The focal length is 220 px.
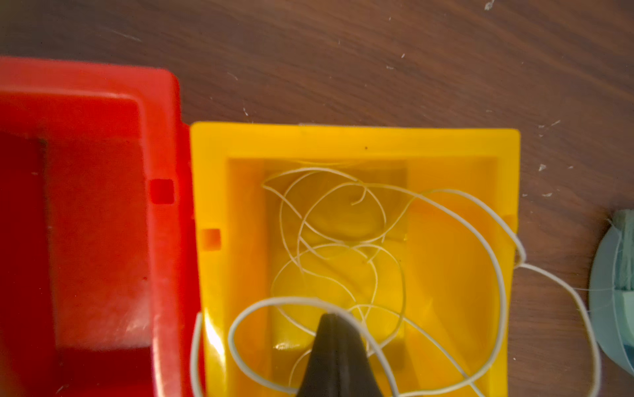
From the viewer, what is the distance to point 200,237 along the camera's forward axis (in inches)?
3.01

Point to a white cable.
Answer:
(261, 302)

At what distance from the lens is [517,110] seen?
191mm

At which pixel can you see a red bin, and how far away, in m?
[160,138], 0.073 m

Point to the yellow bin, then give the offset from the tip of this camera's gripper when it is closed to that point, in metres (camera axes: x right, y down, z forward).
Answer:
(213, 171), offset (-0.040, -0.060, -0.019)

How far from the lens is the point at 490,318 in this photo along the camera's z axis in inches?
3.91

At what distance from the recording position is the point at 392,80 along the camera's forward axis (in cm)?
16.9

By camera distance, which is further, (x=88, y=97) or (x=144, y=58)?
(x=144, y=58)

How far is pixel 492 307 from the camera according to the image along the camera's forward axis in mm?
98

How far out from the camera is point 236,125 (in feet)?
0.250

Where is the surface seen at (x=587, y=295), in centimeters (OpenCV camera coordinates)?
(24.8, 8.5, 21.0)

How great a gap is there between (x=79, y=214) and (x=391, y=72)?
22.4 centimetres

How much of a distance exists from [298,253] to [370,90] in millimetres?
123

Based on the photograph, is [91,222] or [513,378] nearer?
[91,222]

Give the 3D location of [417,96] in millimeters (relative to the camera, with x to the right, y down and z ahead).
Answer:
(70, -75, 173)

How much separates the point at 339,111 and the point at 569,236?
240mm

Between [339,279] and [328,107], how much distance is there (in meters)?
0.116

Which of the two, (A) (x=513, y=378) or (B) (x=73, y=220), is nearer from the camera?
(B) (x=73, y=220)

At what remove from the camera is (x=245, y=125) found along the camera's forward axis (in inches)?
3.06

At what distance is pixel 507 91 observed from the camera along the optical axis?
188 mm
